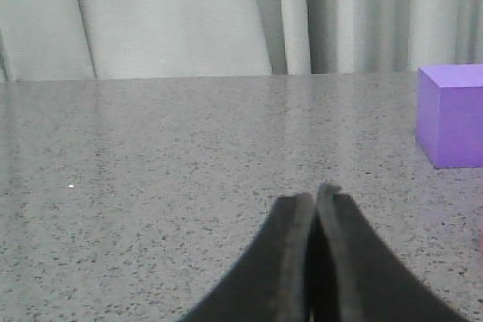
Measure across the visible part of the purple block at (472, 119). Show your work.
Real span ≈ 7.8 cm
Endpoints: (472, 64), (472, 167)
Span in the image = 167 - 64 = 103 px
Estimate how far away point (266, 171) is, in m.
0.41
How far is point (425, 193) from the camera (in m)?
0.37
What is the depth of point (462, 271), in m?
0.29
